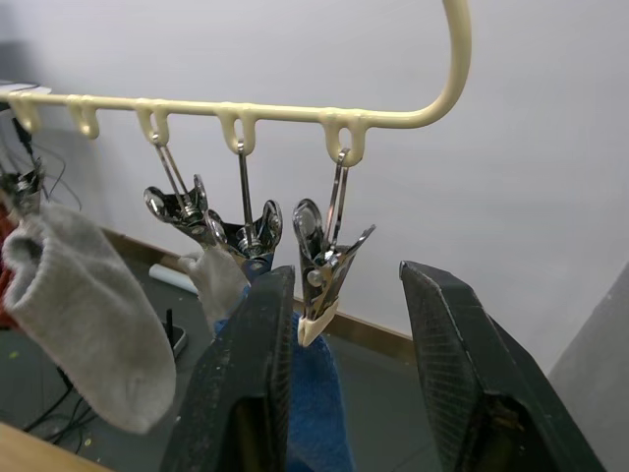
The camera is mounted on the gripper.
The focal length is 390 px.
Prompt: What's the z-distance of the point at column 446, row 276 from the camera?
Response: Roughly 87 mm.

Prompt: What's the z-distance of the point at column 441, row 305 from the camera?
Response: Roughly 76 mm.

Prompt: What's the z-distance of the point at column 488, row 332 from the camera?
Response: Roughly 68 mm.

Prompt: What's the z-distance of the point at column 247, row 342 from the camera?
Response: Roughly 69 mm.

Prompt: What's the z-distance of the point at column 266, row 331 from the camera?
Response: Roughly 70 mm.

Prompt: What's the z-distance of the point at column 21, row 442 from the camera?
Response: Roughly 291 mm.

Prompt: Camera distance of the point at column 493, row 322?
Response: Roughly 71 mm.

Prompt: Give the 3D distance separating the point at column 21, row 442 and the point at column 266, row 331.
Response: Roughly 342 mm.

